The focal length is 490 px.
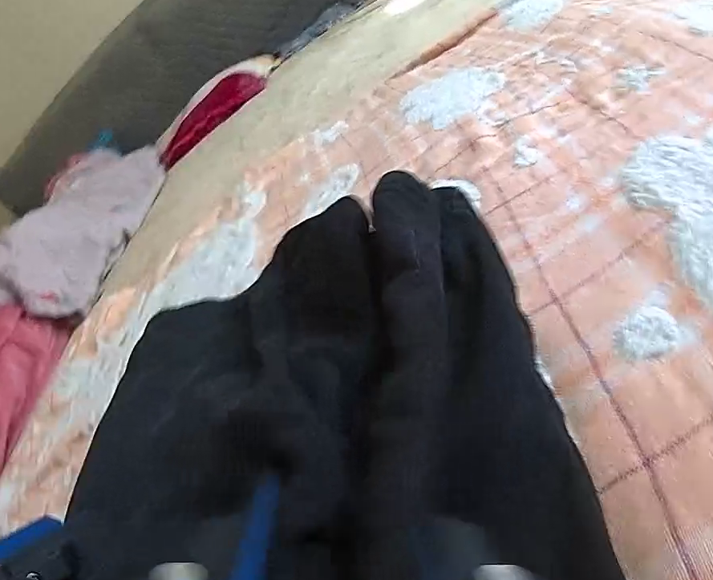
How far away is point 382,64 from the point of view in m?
0.67

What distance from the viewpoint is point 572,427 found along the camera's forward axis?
0.13 meters

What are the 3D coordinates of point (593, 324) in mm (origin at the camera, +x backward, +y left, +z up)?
(-154, -81, -10)

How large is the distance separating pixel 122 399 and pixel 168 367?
30 millimetres

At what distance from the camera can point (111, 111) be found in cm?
185.5

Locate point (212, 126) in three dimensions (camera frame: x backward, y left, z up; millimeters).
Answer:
(-1432, 439, 519)

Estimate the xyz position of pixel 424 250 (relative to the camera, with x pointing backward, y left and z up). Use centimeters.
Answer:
(-17.1, -2.4, 1.4)

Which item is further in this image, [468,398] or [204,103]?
[204,103]

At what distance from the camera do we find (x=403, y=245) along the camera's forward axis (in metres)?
0.17

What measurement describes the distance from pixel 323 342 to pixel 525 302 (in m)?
0.08

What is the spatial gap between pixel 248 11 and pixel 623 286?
1959mm

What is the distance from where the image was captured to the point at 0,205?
214.7cm

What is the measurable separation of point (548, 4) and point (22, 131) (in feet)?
8.11

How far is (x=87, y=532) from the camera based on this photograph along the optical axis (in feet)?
0.44

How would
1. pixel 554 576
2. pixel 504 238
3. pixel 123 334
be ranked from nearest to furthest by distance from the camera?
pixel 554 576, pixel 504 238, pixel 123 334

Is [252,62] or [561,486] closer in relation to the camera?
[561,486]

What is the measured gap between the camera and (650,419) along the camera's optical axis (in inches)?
4.60

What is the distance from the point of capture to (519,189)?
0.24 meters

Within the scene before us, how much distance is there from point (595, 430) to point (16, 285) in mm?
1006

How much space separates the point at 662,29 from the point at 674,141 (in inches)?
6.08

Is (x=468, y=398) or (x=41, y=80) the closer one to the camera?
(x=468, y=398)

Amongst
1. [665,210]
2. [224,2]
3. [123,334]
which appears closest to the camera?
[665,210]

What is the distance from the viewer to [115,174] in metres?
1.47
